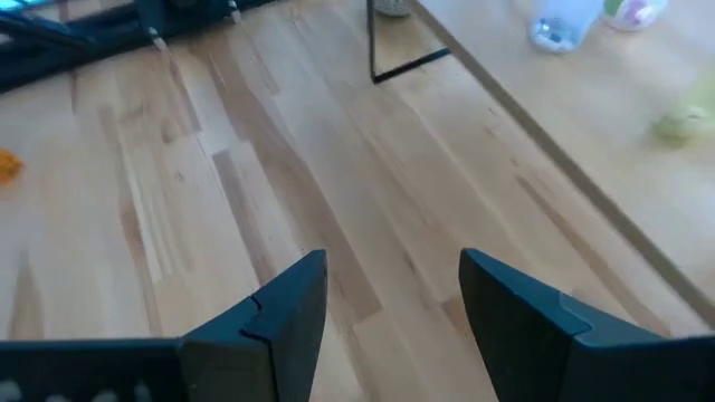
Prompt: Q: distance between the spot at pixel [373, 249] and the spot at pixel [560, 67]? (in centimeters)
Response: Around 20.3 cm, point to point.

Prompt: Looking at this photo, is the spot at pixel [35, 54] or the spot at pixel [394, 270] farther from where the picture was taken?
Response: The spot at pixel [35, 54] is the more distant one.

Prompt: depth from camera for the spot at pixel [329, 299]
(in centimeters)
Response: The depth is 31.4 cm.

Prompt: What is the depth value of the spot at pixel [51, 133]? (in centimeters)
Response: 41.3 cm or so.

Prompt: The spot at pixel [373, 249] or the spot at pixel [560, 67]: which one is farther away from the camera?
Response: The farther one is the spot at pixel [373, 249].

Prompt: is the spot at pixel [636, 182] closer than 15 cm to the camera
Return a boolean.
Response: false

Prompt: Could you tell me how far apart the spot at pixel [394, 270] and the spot at pixel [329, 299] really are? (in centimeters)
Response: It's about 6.3 cm.

Prompt: How far are the spot at pixel [51, 133] and the spot at pixel [636, 182] from each other? (in centimeters)
Response: It's about 55.6 cm.

